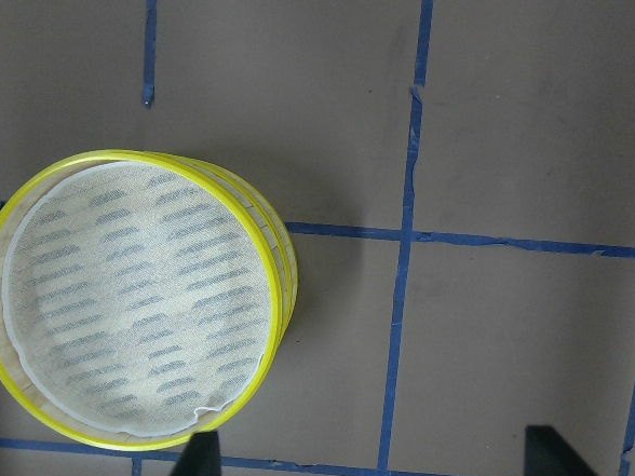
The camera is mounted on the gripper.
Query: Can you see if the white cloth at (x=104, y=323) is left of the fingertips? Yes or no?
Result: Yes.
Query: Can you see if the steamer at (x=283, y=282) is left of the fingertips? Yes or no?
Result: Yes.
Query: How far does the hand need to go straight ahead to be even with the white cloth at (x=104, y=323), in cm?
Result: Approx. 23.2cm.
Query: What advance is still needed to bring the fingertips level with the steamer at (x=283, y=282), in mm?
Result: Approx. 224mm.
